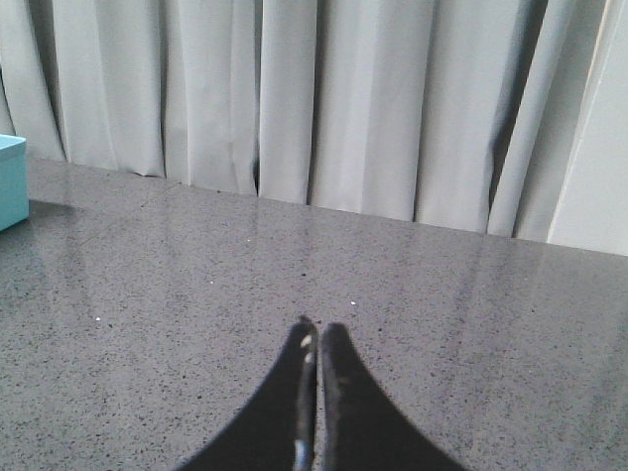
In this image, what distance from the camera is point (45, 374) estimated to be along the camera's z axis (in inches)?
15.48

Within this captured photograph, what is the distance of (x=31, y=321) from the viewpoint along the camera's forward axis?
45.0 centimetres

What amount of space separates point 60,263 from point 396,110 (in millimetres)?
464

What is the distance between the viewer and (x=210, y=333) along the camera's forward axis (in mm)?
454

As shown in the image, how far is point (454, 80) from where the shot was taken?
2.129 ft

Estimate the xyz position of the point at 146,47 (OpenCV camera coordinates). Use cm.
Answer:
(-25.0, -28.1, 72.6)

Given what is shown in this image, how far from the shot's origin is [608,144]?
63.2 centimetres

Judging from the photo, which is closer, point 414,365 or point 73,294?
point 414,365

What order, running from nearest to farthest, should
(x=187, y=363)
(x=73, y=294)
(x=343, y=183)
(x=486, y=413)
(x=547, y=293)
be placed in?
(x=486, y=413) → (x=187, y=363) → (x=73, y=294) → (x=547, y=293) → (x=343, y=183)

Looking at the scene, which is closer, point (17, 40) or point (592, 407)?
point (592, 407)

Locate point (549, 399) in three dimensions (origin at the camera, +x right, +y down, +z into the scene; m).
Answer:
(0.197, 0.137, 0.411)

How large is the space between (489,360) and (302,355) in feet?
1.32

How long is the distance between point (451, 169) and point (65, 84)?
61.5 centimetres

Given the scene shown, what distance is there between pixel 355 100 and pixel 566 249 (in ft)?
1.19

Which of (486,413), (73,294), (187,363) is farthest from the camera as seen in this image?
(73,294)

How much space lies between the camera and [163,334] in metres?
0.45

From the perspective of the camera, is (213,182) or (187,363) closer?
(187,363)

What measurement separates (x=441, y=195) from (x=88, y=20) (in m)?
0.58

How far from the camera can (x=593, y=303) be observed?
557 mm

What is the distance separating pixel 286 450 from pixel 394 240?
612 millimetres

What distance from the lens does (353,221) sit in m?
0.72

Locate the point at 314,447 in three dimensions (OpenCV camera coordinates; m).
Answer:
(0.000, 0.041, 0.096)

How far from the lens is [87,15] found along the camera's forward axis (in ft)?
2.34
